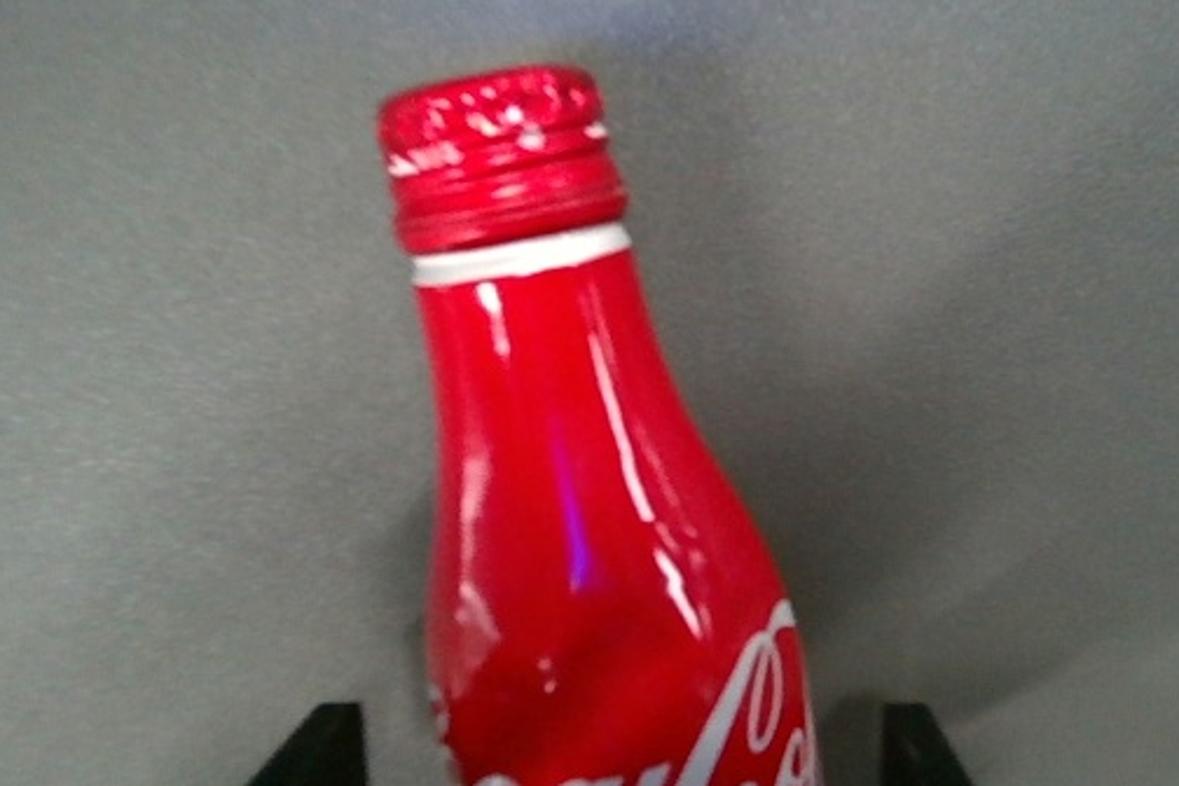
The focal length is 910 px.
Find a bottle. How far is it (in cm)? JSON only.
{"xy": [621, 702], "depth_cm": 10.7}
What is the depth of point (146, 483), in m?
0.146
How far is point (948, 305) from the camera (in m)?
0.142
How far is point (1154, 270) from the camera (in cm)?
14.1
